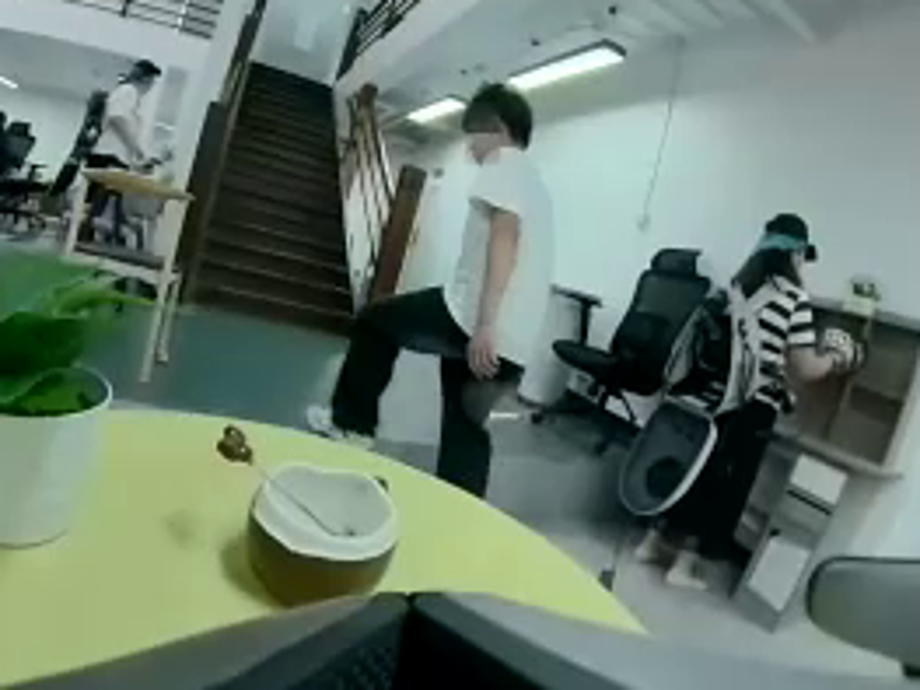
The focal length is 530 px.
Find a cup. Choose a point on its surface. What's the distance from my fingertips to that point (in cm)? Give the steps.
Where the fingertips would meet: at (422, 563), depth ≈ 11.0 cm
Cup: at (323, 527), depth ≈ 32.7 cm
Ahead = object depth - fingertip depth = 32.7 - 11.0 = 21.7 cm
Right of the fingertips ≈ -4.9 cm
Down from the fingertips ≈ 8.0 cm
Total distance = √(ahead² + right² + down²) = √(21.7² + (-4.9)² + 8.0²) = 23.6 cm
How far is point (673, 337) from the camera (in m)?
2.375
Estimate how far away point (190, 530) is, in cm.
35.7
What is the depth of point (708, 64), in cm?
260.9
